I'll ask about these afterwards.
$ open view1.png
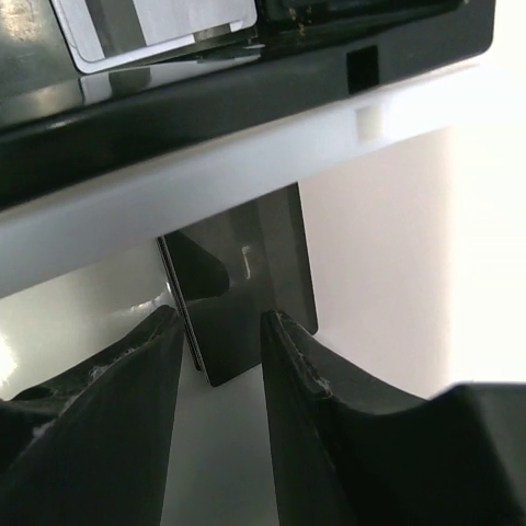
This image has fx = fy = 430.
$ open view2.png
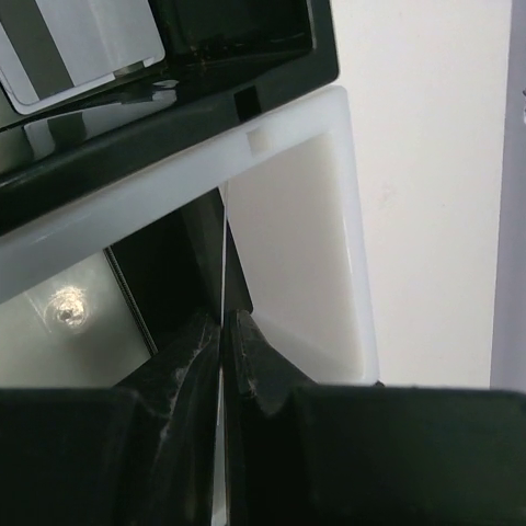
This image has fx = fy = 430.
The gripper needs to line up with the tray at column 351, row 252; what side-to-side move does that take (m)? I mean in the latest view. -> 0.043 m to the right
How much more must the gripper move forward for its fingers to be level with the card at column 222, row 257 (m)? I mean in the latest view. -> 0.038 m
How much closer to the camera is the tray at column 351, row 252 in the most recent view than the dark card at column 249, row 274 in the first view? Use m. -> 0.021 m
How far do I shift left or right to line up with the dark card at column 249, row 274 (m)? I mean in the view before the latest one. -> 0.010 m to the right
